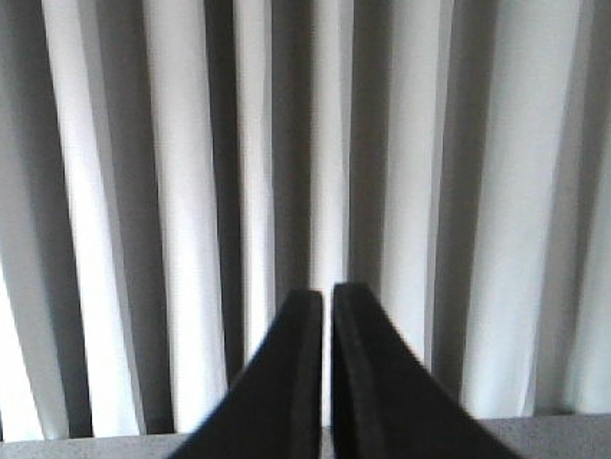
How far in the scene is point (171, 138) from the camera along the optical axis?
69.5 centimetres

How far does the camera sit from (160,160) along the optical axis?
71.0 cm

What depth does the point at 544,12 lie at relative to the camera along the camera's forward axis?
638mm

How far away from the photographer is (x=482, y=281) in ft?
2.58

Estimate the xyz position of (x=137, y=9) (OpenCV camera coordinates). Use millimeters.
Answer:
(-163, -212, 674)

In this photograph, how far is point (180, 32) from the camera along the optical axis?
642 mm

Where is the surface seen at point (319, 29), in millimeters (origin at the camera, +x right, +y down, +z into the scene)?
(13, -187, 646)

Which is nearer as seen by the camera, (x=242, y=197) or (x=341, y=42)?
(x=341, y=42)

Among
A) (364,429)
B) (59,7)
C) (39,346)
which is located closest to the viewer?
(364,429)

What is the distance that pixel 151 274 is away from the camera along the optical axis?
79.0cm

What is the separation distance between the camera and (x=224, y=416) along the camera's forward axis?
0.08m

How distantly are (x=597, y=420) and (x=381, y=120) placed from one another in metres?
0.45

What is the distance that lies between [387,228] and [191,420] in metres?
0.32

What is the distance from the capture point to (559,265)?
78.0 centimetres

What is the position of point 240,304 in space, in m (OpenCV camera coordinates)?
(-0.071, 0.082, 0.804)

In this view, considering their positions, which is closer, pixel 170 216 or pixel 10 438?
pixel 170 216

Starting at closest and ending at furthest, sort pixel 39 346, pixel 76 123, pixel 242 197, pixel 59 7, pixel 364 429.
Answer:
pixel 364 429 < pixel 59 7 < pixel 76 123 < pixel 242 197 < pixel 39 346

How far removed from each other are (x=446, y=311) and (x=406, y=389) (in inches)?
29.68

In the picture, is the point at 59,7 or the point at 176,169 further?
the point at 176,169

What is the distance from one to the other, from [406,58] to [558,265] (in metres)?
0.30

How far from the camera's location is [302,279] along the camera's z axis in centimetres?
78.8

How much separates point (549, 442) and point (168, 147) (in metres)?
0.53

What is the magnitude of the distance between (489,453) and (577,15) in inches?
25.52
